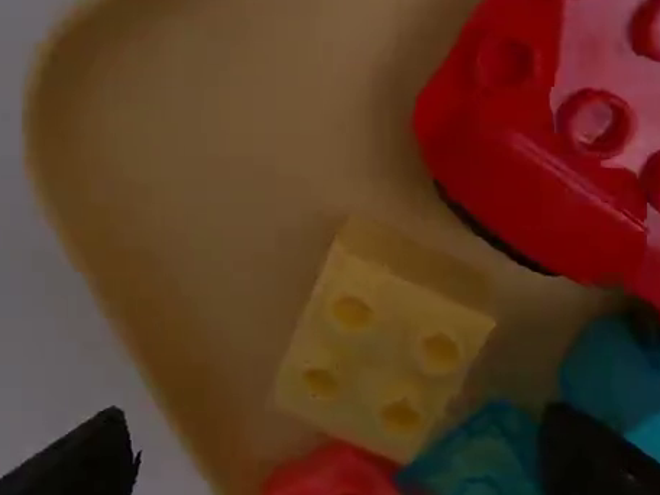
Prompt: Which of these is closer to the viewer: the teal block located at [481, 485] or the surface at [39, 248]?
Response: teal block located at [481, 485]

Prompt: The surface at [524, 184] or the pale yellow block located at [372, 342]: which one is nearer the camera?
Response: surface at [524, 184]

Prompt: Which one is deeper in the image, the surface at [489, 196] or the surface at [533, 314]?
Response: surface at [533, 314]

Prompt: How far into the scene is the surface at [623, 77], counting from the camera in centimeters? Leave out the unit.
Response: 7.7

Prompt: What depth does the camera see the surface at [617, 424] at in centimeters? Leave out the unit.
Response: 9.2

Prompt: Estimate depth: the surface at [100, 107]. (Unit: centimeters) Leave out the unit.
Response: 12.2

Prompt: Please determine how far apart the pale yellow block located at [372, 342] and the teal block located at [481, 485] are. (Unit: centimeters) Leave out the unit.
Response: 4.3

